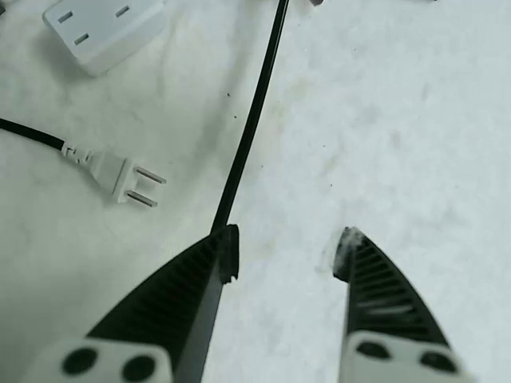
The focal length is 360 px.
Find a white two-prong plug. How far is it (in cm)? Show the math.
Pixel: (116, 173)
Opposite edges: (102, 188), (120, 157)
Span in the image = √((120 - 102)² + (188 - 157)²) = 36 px
Real span ≈ 1.8 cm
Distance = focal length × real span / span in the image = 360 × 1.8 / 36 = 18.0 cm
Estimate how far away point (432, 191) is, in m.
0.19
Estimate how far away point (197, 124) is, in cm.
18.7
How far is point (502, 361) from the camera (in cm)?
19.1
